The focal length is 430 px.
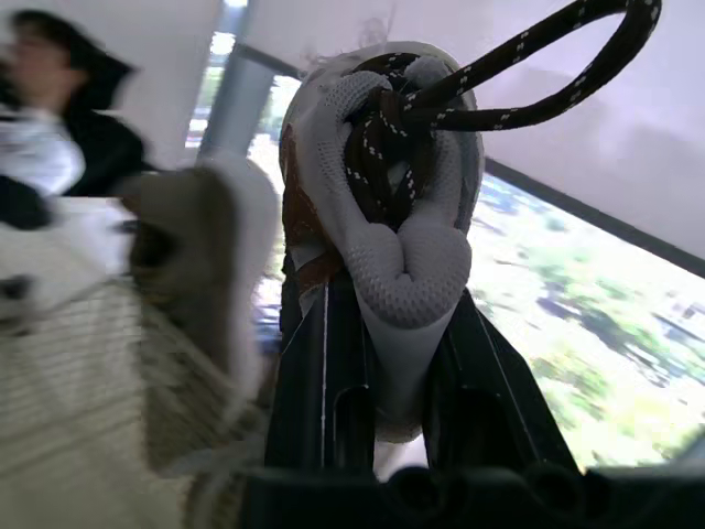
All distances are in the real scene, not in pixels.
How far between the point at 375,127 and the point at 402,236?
0.84 inches

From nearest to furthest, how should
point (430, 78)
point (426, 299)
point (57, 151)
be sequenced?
point (426, 299) → point (430, 78) → point (57, 151)

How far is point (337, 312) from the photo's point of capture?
7.0cm

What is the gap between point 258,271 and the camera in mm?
351

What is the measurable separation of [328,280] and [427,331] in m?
0.025

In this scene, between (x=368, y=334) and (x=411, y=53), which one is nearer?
(x=368, y=334)

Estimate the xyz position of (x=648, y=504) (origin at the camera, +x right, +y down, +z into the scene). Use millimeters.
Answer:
(34, 27, 48)

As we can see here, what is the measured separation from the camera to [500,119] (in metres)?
0.074

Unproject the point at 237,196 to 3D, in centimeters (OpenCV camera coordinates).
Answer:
(-8.5, -5.1, 32.5)

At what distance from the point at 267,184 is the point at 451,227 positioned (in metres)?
0.291

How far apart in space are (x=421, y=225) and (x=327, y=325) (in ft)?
0.076

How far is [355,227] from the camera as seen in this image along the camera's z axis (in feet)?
0.244

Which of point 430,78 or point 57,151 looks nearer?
point 430,78

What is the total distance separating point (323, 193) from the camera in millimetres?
81

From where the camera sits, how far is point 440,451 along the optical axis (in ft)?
0.209

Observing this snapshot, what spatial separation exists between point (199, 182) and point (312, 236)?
0.859 feet

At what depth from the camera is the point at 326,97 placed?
3.29 inches

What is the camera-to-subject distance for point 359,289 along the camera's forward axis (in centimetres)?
6.7

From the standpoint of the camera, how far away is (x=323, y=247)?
86mm

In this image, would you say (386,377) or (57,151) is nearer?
(386,377)

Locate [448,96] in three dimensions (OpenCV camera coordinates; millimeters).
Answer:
(17, -29, 75)

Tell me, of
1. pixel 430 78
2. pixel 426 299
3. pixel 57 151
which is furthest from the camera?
pixel 57 151
